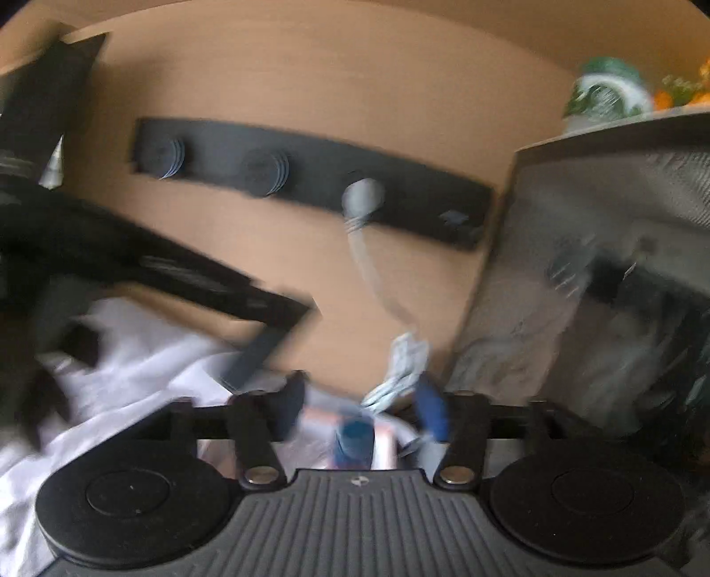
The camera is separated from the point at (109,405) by 33.6 centimetres.
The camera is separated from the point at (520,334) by 23.3 centimetres.
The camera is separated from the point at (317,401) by 40.8 centimetres.
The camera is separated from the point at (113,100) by 34.4 centimetres.
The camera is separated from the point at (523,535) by 3.7 centimetres.
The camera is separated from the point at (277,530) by 4.2 centimetres.
